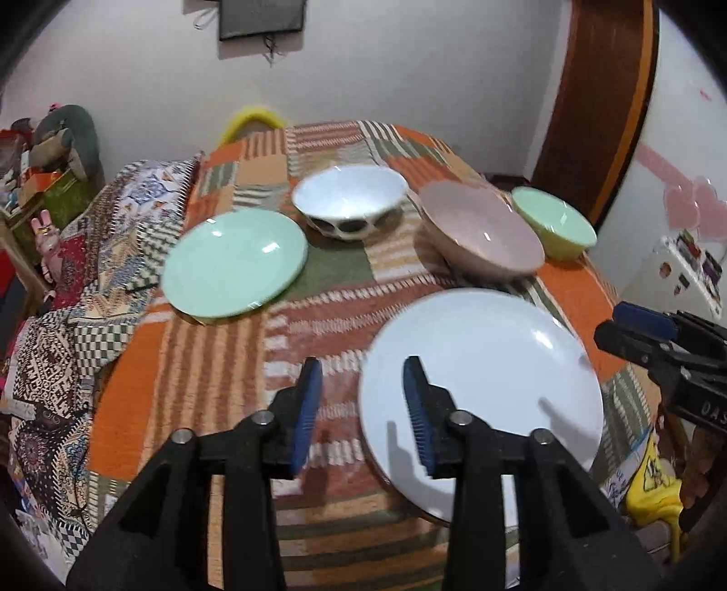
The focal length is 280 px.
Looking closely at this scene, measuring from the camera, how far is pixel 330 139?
644 millimetres

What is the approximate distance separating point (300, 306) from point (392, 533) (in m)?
0.208

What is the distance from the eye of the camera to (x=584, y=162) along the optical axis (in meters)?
1.381

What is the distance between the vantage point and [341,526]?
131 millimetres

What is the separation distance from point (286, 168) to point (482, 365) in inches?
23.18

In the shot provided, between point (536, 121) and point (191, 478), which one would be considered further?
point (536, 121)

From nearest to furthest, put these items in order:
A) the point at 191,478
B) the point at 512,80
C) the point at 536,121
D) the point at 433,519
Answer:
the point at 191,478
the point at 433,519
the point at 512,80
the point at 536,121

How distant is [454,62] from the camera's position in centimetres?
117.4

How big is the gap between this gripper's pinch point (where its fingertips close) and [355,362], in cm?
9.0

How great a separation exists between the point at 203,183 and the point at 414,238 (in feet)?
1.720

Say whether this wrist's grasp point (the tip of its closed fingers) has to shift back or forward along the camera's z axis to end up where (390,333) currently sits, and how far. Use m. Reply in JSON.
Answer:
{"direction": "forward", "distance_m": 0.078}

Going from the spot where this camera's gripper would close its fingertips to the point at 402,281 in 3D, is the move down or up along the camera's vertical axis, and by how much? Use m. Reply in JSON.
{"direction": "up", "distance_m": 0.047}

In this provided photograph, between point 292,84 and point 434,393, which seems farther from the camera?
point 292,84

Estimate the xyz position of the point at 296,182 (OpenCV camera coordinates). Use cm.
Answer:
(-14.2, -23.5, 54.4)

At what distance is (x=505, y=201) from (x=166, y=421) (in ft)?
1.763

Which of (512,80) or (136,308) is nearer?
(136,308)

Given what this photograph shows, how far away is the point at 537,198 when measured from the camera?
36.8cm

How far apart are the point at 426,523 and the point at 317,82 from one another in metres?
1.582

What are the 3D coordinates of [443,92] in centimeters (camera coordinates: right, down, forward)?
(48.4, -122.9, 132.8)

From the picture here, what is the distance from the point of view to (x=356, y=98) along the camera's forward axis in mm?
1236

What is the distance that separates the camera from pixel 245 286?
11.27 inches

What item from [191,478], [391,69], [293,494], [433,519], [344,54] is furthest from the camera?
[391,69]

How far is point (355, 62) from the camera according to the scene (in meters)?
1.070

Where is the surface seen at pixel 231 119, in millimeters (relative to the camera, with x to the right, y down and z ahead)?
(-666, -881, 1089)

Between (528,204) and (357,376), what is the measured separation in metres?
0.367

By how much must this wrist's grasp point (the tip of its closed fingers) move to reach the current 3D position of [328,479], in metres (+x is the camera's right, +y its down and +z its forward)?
(-0.024, 0.092, 0.030)

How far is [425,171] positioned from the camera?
1.688 ft
